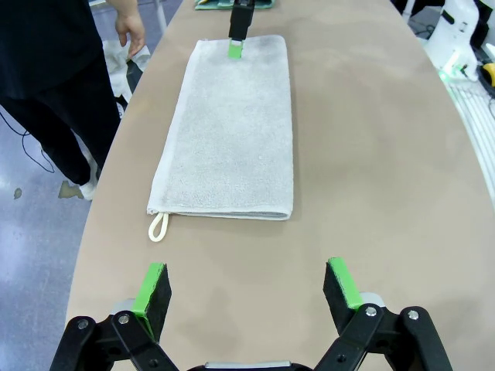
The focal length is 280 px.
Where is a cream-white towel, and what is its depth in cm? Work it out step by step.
Location: (231, 131)
Endpoints: (166, 139), (292, 135)
Span in the image = sqrt((292 - 166)^2 + (139 - 135)^2) = 126 px
Actual span: about 17.8 cm
Distance = focal length * actual span / span in the image = 280 * 17.8 / 126 = 39.6 cm
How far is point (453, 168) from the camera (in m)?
0.355
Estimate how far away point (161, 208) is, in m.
0.336
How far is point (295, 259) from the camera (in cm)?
30.4
